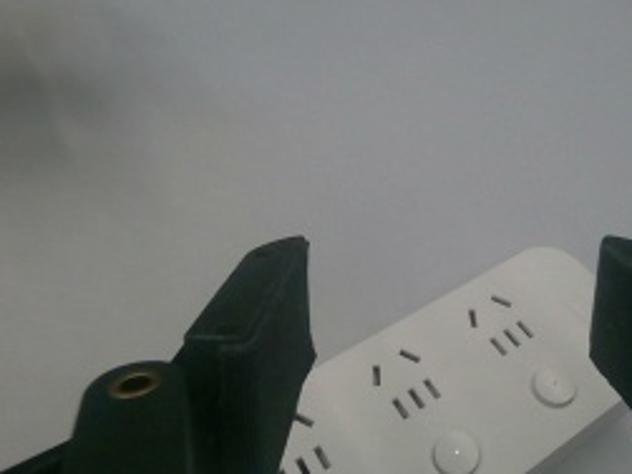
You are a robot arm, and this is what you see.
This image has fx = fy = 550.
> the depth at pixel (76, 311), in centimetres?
Around 25.3 centimetres.
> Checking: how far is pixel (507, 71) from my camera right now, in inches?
Around 13.5 inches.
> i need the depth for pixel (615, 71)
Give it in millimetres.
Around 335 millimetres.
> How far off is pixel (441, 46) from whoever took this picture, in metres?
Around 0.366 metres.
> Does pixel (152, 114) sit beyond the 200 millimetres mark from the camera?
Yes.
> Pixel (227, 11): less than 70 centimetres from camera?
Yes.
